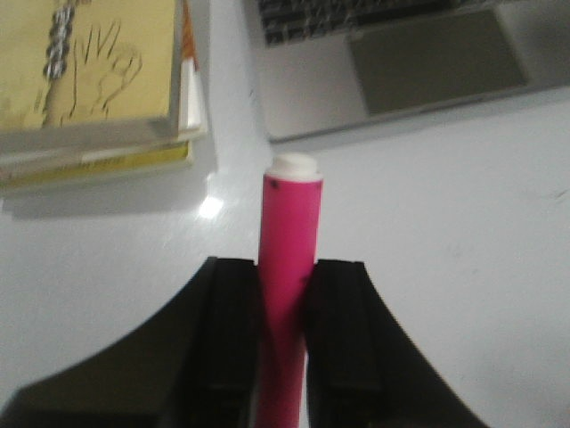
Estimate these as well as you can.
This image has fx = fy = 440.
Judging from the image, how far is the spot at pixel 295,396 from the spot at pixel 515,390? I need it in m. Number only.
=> 0.224
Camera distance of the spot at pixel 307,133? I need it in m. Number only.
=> 0.354
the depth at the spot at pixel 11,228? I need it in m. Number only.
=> 0.335
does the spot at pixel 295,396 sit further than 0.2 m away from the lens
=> nope
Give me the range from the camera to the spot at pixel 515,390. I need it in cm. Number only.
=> 27.8
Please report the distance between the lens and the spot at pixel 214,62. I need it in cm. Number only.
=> 39.9
